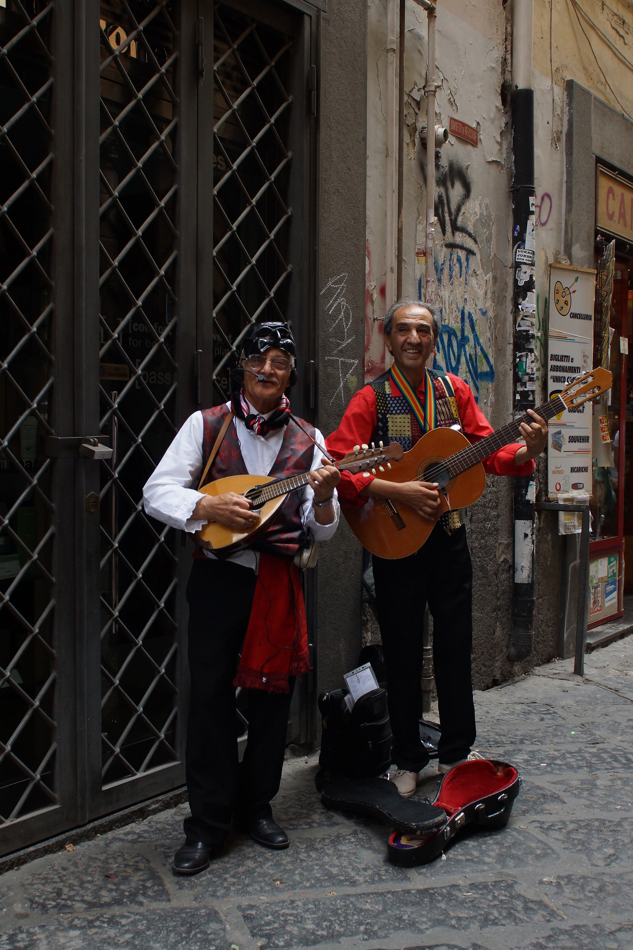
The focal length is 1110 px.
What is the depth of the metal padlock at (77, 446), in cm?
327.4
